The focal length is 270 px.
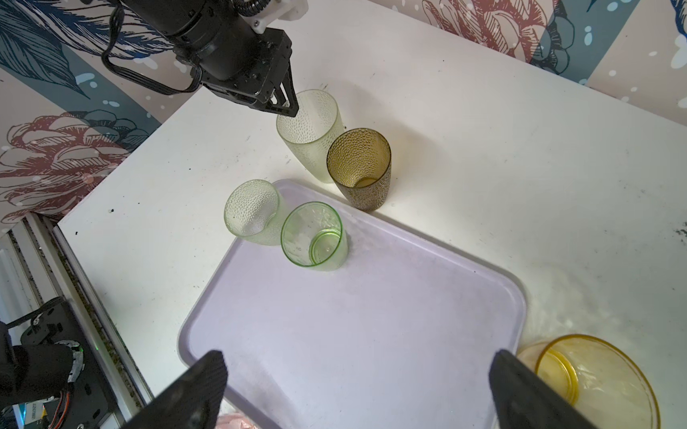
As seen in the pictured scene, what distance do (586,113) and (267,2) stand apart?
439 mm

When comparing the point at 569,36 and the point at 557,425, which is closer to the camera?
the point at 557,425

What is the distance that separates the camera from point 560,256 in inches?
12.38

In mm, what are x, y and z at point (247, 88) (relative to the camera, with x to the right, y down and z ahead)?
(-89, -111, 256)

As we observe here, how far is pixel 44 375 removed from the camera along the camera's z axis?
1.196 ft

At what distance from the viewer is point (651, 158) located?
327 mm

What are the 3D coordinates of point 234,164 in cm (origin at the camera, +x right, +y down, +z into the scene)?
(-18.7, -8.2, 47.8)

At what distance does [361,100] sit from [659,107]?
1.411 ft

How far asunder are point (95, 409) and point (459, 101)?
654 mm

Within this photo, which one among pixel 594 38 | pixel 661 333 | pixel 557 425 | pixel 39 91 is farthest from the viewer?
pixel 39 91

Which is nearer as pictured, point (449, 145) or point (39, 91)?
point (449, 145)

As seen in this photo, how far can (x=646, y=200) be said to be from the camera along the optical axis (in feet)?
1.026

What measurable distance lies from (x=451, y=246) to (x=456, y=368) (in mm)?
133

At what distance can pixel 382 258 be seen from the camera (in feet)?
1.187

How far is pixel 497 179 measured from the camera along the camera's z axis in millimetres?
364

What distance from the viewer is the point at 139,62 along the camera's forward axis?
0.536 metres

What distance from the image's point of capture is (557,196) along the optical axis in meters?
0.339

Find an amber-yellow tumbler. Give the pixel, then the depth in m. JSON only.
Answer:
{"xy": [607, 380], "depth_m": 0.227}
